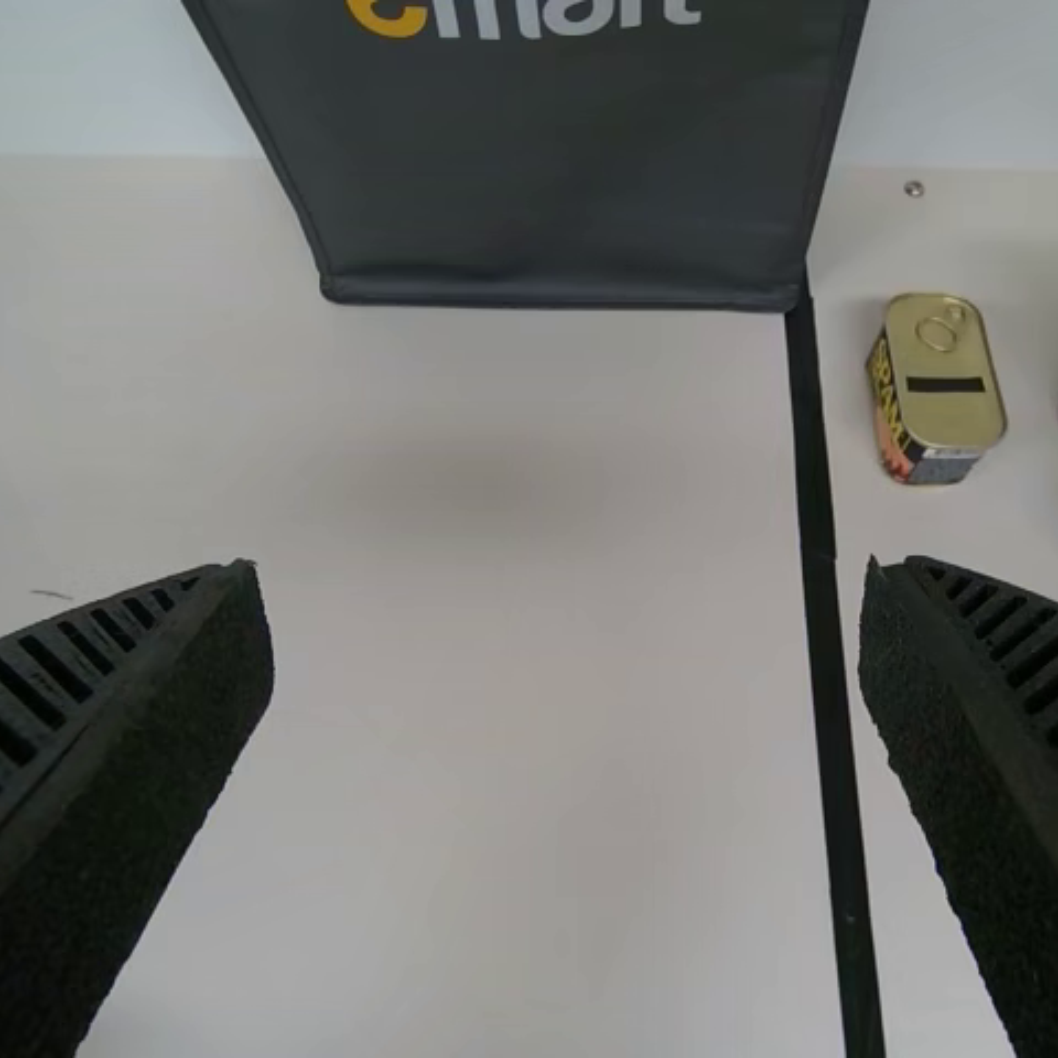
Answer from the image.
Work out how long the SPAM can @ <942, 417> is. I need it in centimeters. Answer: It's about 10.8 cm long.
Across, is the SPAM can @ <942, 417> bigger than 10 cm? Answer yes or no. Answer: No
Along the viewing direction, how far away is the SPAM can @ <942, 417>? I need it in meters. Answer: Somewhere near 0.455 m.
